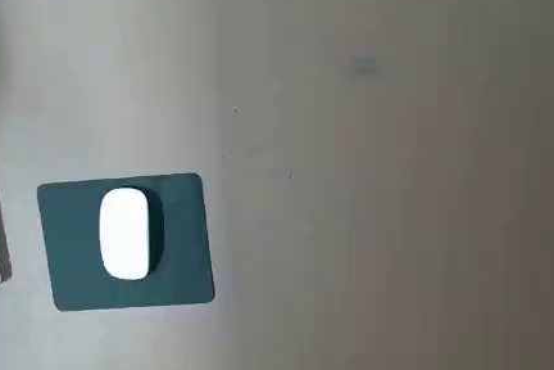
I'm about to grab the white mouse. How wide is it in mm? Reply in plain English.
The physical width of the white mouse comes out to 61 mm.
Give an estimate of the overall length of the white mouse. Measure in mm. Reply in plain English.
At its longest, the white mouse measures roughly 111 mm.
